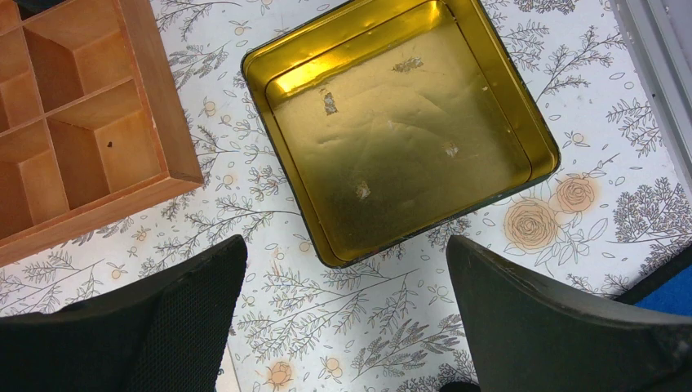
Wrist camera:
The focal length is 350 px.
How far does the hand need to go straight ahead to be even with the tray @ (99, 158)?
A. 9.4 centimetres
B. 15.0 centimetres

B.

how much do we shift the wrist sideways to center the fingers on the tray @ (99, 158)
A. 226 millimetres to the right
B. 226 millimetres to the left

B.

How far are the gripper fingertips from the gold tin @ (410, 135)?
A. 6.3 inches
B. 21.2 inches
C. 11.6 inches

A.

